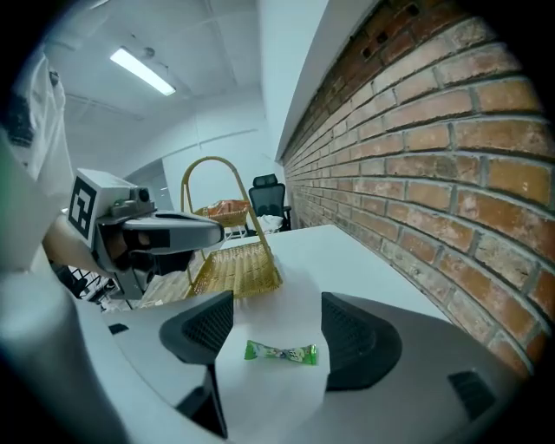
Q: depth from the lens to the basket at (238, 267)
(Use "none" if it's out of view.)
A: 0.40 m
